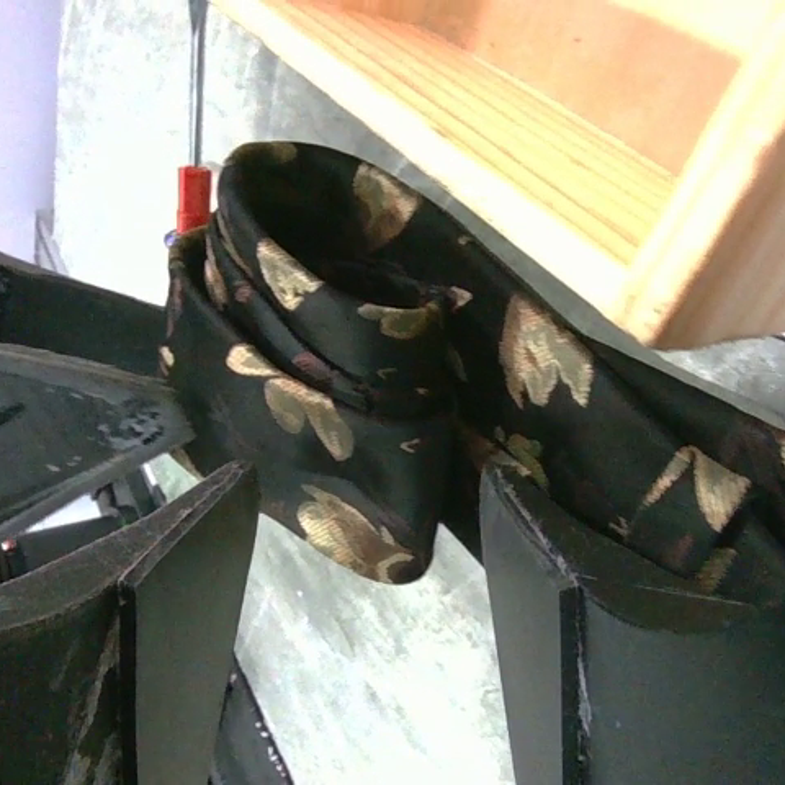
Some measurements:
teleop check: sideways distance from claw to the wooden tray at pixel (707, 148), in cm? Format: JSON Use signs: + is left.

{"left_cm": -3.5}

